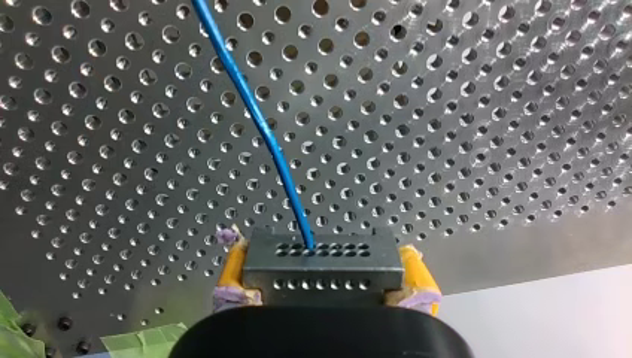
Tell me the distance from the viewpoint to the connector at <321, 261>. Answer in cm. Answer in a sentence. From the lens, the connector at <321, 261> is about 12.5 cm away.
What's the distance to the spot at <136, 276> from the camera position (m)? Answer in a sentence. From the viewpoint of this photo, the spot at <136, 276> is 0.335 m away.
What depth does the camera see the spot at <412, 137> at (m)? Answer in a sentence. In camera coordinates, the spot at <412, 137> has a depth of 0.285 m.
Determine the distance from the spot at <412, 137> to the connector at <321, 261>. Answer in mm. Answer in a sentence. The distance from the spot at <412, 137> to the connector at <321, 261> is 179 mm.
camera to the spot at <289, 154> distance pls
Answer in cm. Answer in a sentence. From the viewpoint of this photo, the spot at <289, 154> is 28.4 cm away.
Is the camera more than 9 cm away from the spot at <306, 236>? Yes
